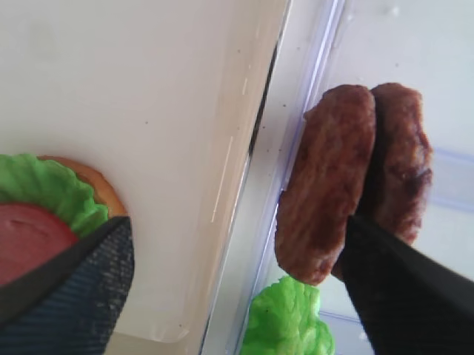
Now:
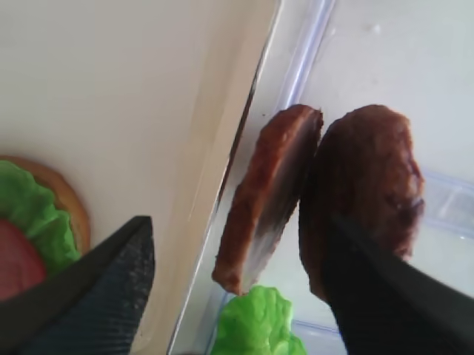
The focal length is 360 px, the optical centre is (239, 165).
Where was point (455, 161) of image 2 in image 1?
out of view
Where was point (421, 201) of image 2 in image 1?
[428, 171]
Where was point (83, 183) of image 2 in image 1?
[119, 179]
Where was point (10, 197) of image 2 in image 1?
[56, 193]
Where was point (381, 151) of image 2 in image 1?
[389, 125]
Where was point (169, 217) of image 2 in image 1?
[198, 209]
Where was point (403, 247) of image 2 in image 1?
[410, 217]
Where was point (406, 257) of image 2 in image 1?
[414, 228]
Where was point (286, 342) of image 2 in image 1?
[313, 329]
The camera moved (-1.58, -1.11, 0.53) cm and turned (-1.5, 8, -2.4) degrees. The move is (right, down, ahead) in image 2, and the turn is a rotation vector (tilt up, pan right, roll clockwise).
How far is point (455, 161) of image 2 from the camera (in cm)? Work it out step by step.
In image 1: out of view, so can't triangulate
Depth ≈ 21.8 cm
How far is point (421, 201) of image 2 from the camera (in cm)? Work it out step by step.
In image 1: (428, 171)
Lens distortion: small
Corrected for the turn = (428, 171) rotated by (1.5, -8, 2.4) degrees = (368, 168)
Shift in x = 368 − 421 = -53 px
Pixels from centre = 368 − 239 = 129 px
Depth = (focal length × move right − pixels from centre × move ahead) / shift = (360 × (-1.58) − 129 × 0.53) / (-53) = (-568.8 − 68.37) / (-53) = -637.17 / (-53) = 12.0 cm
